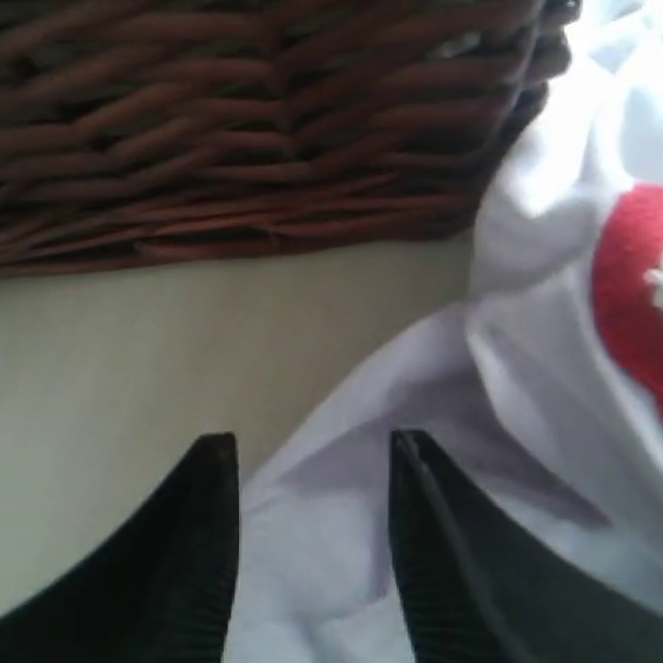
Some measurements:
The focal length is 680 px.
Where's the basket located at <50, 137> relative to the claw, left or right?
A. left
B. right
A
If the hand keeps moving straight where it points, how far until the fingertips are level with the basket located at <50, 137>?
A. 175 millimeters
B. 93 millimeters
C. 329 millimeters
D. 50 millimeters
D
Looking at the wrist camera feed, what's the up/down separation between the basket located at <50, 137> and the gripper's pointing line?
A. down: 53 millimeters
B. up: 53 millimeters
B
